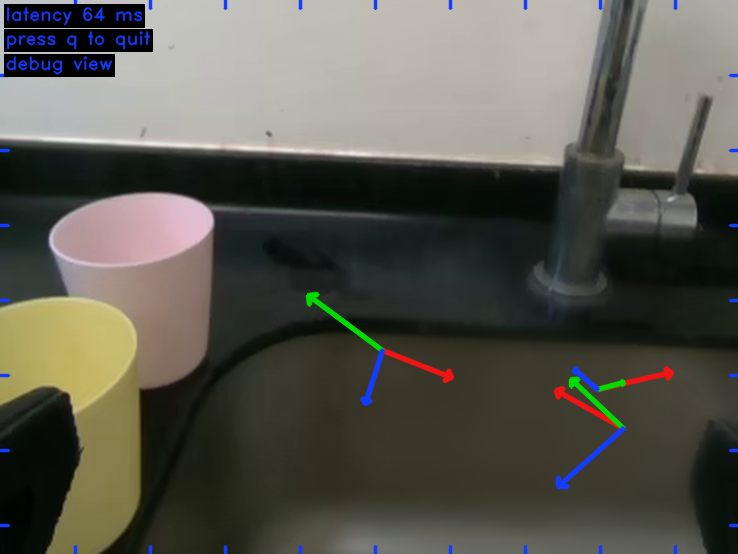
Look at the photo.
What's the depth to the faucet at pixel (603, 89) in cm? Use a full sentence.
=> The range from the camera to the faucet at pixel (603, 89) is 38 centimeters.
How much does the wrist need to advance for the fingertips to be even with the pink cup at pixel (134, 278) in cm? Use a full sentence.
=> Projected onto the approach axis, the distance from the fingertips to the pink cup at pixel (134, 278) comes to 17 centimeters.
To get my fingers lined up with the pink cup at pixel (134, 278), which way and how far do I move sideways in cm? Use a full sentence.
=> Relative to the jaws, the side-to-side position of the pink cup at pixel (134, 278) is 12 centimeters left.
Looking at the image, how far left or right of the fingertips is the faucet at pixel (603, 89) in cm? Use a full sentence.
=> Centering the tool tip on the faucet at pixel (603, 89) calls for a sideways translation of 12 centimeters right.
